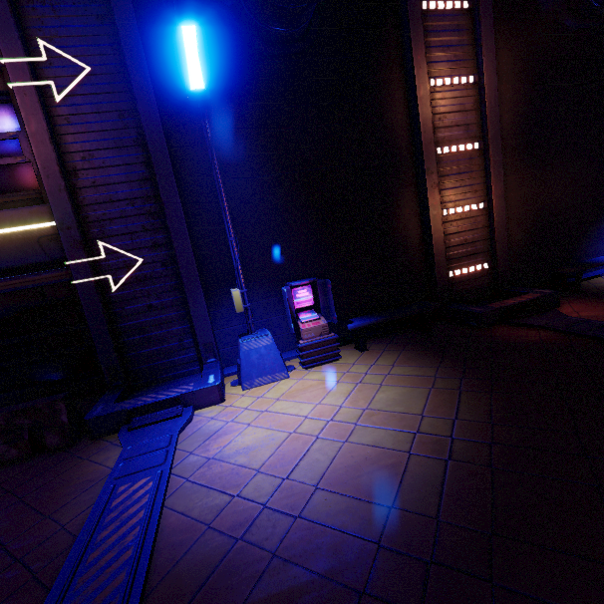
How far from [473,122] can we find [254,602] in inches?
436

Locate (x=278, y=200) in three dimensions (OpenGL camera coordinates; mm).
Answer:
(-598, 2531, -8038)

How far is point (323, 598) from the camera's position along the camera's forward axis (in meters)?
2.53

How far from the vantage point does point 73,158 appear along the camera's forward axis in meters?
6.68

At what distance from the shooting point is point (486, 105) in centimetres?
875

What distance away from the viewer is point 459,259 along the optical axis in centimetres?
937

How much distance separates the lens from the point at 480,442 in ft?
13.0

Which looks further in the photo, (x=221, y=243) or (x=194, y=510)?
(x=221, y=243)

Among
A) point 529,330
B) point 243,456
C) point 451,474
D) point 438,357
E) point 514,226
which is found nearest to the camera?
point 451,474

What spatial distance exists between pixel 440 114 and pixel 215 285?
7497 mm

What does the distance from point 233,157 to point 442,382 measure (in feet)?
21.9

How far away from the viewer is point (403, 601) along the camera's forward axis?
2410 millimetres

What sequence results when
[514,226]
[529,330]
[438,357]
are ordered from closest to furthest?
[438,357]
[529,330]
[514,226]

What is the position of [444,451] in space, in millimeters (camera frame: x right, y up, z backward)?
(1751, -1845, -3927)

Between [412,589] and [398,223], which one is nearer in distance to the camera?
[412,589]

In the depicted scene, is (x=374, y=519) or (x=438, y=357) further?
(x=438, y=357)

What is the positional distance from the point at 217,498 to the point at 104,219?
6170 mm

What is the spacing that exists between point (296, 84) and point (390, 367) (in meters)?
7.02

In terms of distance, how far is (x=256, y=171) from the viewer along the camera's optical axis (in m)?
7.82

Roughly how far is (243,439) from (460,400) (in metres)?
3.45

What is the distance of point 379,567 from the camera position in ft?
8.82

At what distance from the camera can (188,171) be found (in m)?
7.44

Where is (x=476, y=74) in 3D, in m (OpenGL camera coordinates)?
(4.69, 6.11, -8.71)
